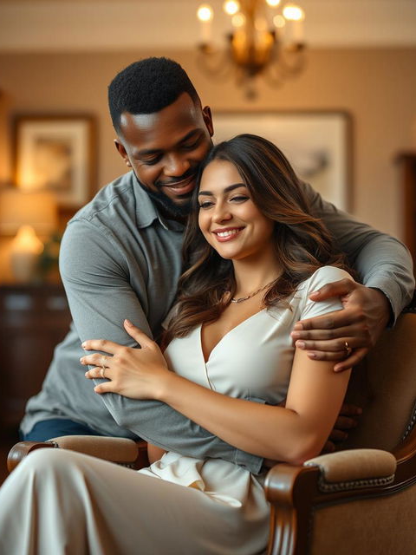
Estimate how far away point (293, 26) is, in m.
4.660
